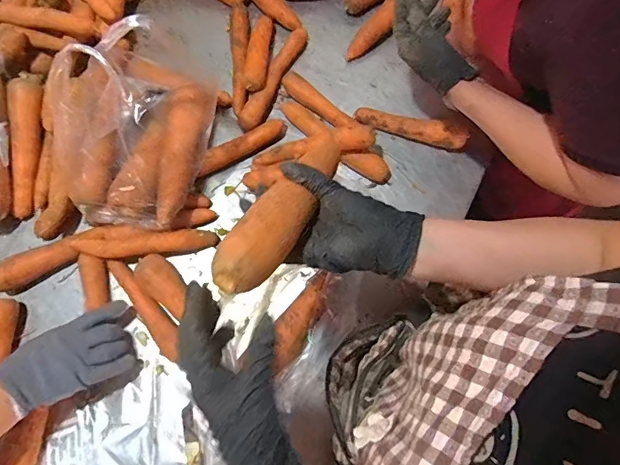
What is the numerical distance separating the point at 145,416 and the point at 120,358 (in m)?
0.09

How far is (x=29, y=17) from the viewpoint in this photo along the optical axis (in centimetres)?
67.4

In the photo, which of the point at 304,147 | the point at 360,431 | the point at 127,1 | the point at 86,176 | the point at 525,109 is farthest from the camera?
the point at 127,1

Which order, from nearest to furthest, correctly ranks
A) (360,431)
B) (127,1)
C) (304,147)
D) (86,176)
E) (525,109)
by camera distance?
(360,431), (525,109), (86,176), (304,147), (127,1)

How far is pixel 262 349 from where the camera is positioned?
1.232 ft

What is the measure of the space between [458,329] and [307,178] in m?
0.18

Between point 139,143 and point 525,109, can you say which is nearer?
point 525,109

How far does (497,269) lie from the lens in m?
0.38

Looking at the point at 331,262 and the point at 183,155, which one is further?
the point at 183,155

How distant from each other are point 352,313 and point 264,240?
267 mm

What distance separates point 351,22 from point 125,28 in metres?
0.43

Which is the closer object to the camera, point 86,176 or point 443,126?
point 86,176

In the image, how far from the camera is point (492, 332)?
28.2 centimetres

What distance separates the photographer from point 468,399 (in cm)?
27.2

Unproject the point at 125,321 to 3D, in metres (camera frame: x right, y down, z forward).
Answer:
(-0.250, 0.119, 0.629)

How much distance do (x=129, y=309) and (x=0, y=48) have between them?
433 millimetres

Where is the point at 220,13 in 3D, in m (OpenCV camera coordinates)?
(-0.164, -0.404, 0.789)

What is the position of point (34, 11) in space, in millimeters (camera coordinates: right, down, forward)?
(-434, -349, 676)

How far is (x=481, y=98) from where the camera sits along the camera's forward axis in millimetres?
536

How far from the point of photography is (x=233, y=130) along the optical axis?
72.7cm

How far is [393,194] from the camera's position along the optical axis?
2.241ft

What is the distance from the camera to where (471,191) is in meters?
0.69

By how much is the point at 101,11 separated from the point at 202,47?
16.5 cm
